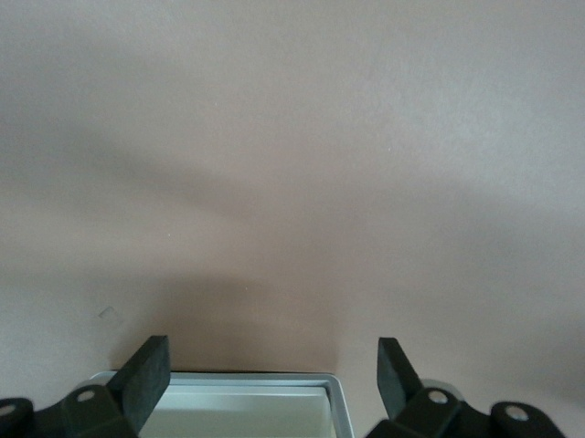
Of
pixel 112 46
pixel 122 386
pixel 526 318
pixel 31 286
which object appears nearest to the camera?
pixel 122 386

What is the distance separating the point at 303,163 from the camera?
335mm

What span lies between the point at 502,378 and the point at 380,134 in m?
0.348

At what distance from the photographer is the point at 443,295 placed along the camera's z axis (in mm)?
392

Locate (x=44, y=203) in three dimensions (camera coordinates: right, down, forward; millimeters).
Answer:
(-242, -19, 338)

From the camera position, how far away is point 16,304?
1.231 feet

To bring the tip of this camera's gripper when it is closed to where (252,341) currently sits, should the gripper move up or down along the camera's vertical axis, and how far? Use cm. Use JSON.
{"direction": "down", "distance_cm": 7.4}

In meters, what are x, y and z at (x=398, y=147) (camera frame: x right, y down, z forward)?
(0.098, -0.071, 0.333)

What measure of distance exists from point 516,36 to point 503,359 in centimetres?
35.6

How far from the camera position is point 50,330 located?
388 mm

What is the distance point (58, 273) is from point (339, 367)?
32.7 centimetres

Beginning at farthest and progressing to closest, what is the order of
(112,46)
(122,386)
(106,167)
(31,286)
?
1. (31,286)
2. (106,167)
3. (112,46)
4. (122,386)

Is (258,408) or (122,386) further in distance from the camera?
(258,408)

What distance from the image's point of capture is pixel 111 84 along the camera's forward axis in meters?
0.304

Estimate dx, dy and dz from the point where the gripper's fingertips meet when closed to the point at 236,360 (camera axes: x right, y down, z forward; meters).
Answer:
(-0.059, 0.099, 0.248)

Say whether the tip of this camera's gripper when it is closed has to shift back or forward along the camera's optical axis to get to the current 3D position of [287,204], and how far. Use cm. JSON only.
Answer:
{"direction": "forward", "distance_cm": 18.4}

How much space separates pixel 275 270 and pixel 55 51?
27.6 centimetres

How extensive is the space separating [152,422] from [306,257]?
10.36 inches

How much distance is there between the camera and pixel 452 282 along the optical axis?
1.270 ft

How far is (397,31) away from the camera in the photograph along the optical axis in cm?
29.8

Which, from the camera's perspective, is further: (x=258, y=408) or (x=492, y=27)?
(x=258, y=408)

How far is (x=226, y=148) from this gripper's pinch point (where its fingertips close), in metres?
0.216

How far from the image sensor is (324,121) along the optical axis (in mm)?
322

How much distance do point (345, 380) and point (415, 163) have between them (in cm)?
26.9

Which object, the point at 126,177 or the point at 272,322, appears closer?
the point at 126,177

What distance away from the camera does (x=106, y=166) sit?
32.8 centimetres

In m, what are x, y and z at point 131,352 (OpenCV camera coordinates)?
(-0.188, 0.149, 0.403)
